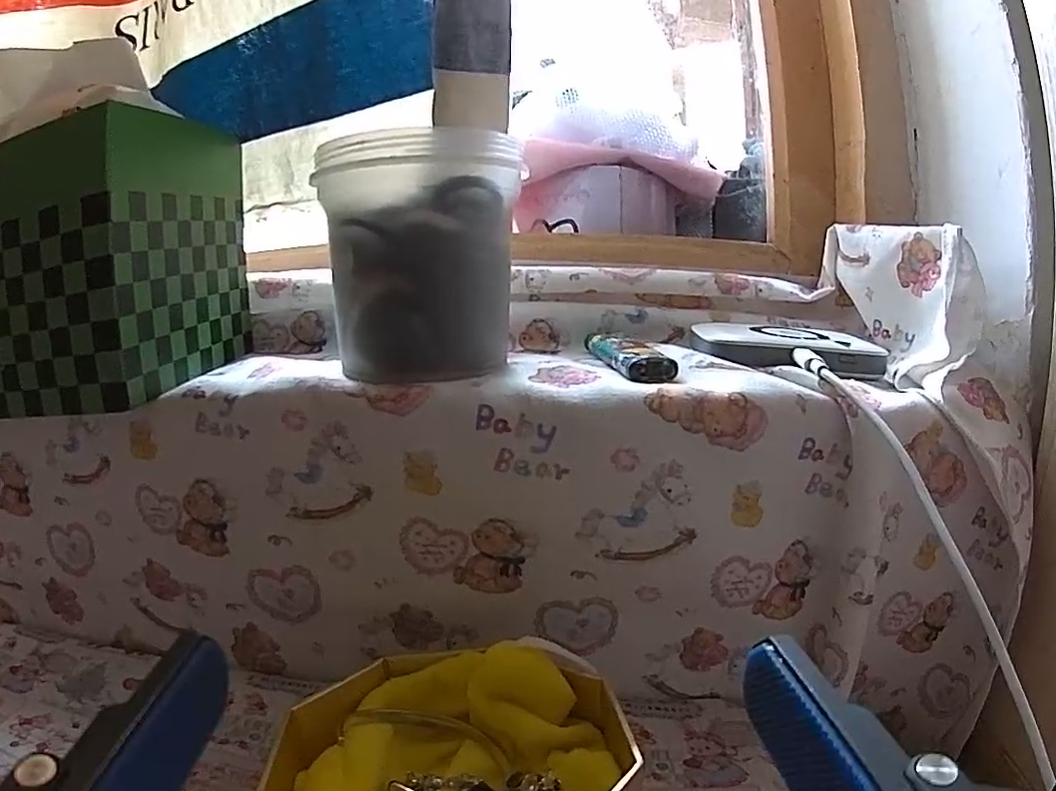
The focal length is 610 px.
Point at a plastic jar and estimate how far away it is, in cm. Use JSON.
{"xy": [417, 204], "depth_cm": 22.7}
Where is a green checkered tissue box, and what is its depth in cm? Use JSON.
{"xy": [68, 263], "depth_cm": 20.1}
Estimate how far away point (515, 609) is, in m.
0.262
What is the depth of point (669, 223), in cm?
42.3
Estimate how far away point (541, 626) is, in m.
0.263
